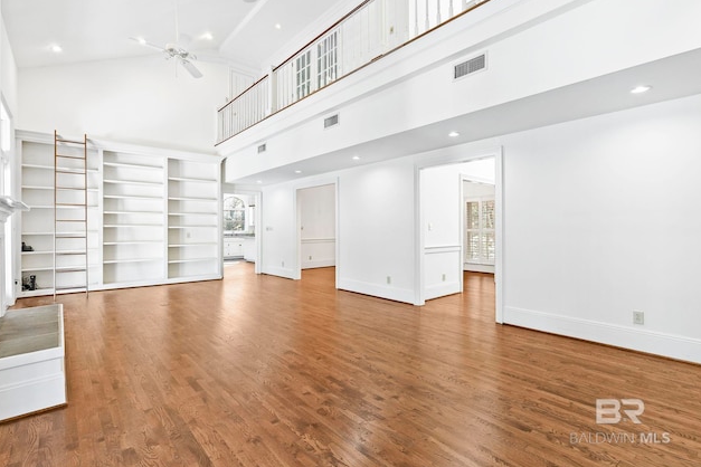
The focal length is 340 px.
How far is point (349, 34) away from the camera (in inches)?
248

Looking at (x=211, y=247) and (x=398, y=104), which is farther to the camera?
(x=211, y=247)

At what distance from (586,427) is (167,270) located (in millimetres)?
7666

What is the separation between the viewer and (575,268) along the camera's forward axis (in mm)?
3717

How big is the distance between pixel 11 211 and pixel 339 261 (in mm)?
4701

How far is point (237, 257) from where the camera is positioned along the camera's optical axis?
13.0 meters

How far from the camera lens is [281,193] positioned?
852 centimetres

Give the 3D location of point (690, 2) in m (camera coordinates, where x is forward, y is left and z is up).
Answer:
(2.12, -2.14, 1.46)

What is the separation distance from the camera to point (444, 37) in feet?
10.7

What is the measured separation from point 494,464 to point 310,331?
2577 millimetres

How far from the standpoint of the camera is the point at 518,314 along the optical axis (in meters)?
4.15

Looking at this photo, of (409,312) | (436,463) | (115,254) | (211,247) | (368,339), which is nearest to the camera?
(436,463)

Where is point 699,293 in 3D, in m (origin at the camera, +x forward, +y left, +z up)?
(3.00, -3.11, -0.53)

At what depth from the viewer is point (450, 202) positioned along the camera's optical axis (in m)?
6.16

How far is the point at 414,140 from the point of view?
4.36 meters

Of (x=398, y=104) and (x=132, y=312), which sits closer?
(x=398, y=104)

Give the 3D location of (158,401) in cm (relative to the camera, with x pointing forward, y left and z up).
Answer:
(238, 136, -119)

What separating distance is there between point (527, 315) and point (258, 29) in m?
8.16

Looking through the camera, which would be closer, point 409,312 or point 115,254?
point 409,312

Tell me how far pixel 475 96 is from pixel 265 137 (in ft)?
14.1

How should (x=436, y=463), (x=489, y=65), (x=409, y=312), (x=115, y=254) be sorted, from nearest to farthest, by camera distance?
(x=436, y=463), (x=489, y=65), (x=409, y=312), (x=115, y=254)

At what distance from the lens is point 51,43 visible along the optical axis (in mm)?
5457

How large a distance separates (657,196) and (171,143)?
855 centimetres
